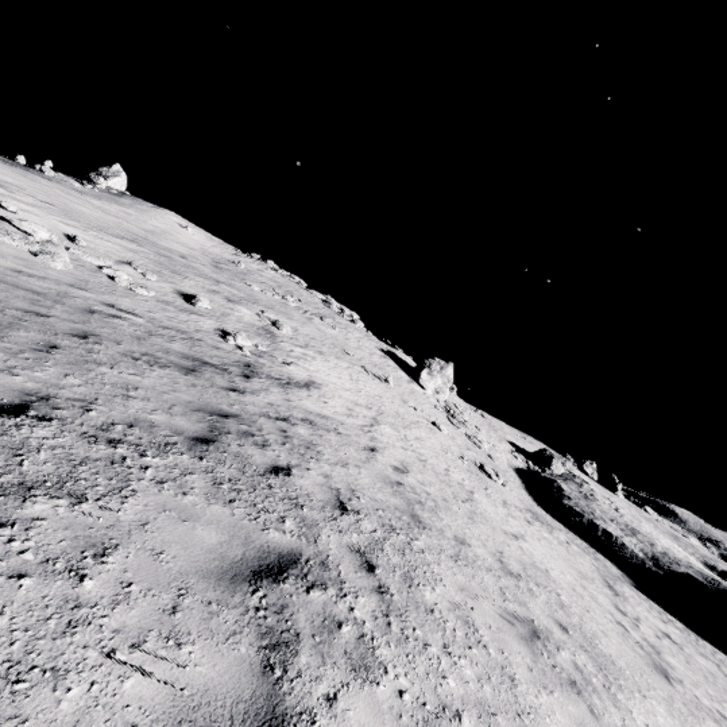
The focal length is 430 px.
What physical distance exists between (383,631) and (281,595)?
1040mm

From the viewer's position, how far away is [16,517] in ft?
10.1

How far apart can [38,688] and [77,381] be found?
183 inches

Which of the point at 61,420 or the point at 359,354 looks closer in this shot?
the point at 61,420

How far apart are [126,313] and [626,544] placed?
26389mm

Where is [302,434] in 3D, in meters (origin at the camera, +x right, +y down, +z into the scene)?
(-1.29, 1.53, 9.16)

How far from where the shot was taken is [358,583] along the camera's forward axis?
14.9 ft

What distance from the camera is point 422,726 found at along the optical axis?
3149 mm

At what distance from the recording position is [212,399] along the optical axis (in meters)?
8.30

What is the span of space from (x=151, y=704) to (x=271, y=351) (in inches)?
620

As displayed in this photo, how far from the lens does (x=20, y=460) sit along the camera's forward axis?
12.1 ft

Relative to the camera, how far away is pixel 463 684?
12.7 feet

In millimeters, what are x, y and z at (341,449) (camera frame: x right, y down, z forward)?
(-491, 1971, 9785)

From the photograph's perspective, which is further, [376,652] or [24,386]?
[24,386]

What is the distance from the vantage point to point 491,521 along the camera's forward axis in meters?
12.1

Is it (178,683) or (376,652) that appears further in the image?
(376,652)

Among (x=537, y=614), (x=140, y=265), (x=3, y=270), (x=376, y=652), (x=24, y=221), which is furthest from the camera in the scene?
(x=140, y=265)

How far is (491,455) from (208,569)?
29166mm

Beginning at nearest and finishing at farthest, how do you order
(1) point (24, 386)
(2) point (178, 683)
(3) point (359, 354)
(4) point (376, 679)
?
(2) point (178, 683) → (4) point (376, 679) → (1) point (24, 386) → (3) point (359, 354)

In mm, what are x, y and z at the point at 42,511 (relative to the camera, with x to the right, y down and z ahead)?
(-2419, 1123, 3244)

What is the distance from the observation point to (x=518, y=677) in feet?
15.0

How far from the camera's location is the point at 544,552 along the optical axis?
1272 cm

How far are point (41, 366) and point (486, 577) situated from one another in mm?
7345
